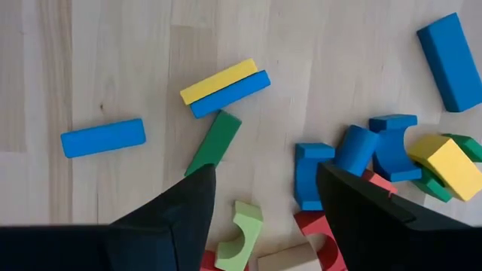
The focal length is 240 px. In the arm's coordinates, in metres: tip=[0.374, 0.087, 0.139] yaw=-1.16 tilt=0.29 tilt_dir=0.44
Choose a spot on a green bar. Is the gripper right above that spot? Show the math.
Green bar: at (220, 135)
Where the gripper would land: (251, 143)
Offset right in the picture ≈ -0.031 m
Offset up in the picture ≈ 0.009 m
Picture right, in the arm's axes = (cos(yaw), sin(yaw)) = (cos(-1.16), sin(-1.16)) = (0.399, -0.917)
Picture up, in the arm's axes = (-sin(yaw), cos(yaw)) = (0.917, 0.399)
Move = offset right × picture right + offset up × picture up = -0.031 × (0.399, -0.917) + 0.009 × (0.917, 0.399) = (-0.004, 0.032) m
New position = tip + move = (0.374, 0.087) + (-0.004, 0.032) = (0.370, 0.119) m
Length of the move = √((-0.004)² + 0.032²) = 0.032 m
Lined up (within 0.02 m)? 0.032 ≥ 0.02, so no
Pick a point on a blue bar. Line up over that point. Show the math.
Blue bar: at (111, 136)
Where the gripper would land: (251, 143)
Offset right in the picture ≈ -0.134 m
Offset up in the picture ≈ 0.007 m
Picture right, in the arm's axes = (cos(yaw), sin(yaw)) = (cos(-1.16), sin(-1.16)) = (0.399, -0.917)
Picture up, in the arm's axes = (-sin(yaw), cos(yaw)) = (0.917, 0.399)
Move = offset right × picture right + offset up × picture up = -0.134 × (0.399, -0.917) + 0.007 × (0.917, 0.399) = (-0.047, 0.126) m
New position = tip + move = (0.374, 0.087) + (-0.047, 0.126) = (0.327, 0.213) m
Length of the move = √((-0.047)² + 0.126²) = 0.134 m
Lined up before moving (within 0.02 m)? 0.134 ≥ 0.02, so no
